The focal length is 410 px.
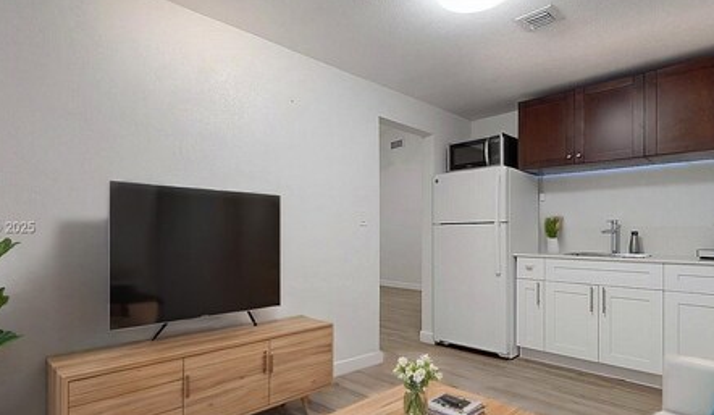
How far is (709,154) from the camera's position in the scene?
10.7ft

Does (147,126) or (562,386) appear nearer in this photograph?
(147,126)

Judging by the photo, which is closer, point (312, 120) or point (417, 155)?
point (312, 120)

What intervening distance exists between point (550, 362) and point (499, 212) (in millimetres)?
1435

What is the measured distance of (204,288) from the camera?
2.35 meters

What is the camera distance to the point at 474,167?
423cm

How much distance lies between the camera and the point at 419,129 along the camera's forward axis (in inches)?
168

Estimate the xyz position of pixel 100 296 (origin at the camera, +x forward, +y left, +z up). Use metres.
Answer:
(2.14, 1.36, -0.47)

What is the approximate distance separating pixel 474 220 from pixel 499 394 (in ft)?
5.46

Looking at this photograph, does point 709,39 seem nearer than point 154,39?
No

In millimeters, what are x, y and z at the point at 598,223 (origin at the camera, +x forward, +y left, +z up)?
(3988, -2316, -166)

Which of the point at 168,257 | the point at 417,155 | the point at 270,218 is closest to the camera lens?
the point at 168,257

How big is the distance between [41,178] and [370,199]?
2.37 metres

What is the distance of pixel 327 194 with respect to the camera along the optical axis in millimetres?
3337

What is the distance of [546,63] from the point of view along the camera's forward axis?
335 centimetres

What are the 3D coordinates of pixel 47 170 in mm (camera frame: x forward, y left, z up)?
(2040, 1538, 179)

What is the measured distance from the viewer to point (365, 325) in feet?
11.8

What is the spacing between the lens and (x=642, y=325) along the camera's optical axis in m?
3.17

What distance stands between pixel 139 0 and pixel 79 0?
0.31 m

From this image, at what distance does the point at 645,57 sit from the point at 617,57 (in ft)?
0.66

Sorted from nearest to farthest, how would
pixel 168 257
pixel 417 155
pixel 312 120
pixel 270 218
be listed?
pixel 168 257 < pixel 270 218 < pixel 312 120 < pixel 417 155

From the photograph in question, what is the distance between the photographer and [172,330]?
239 cm

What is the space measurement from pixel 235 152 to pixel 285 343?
1295 mm
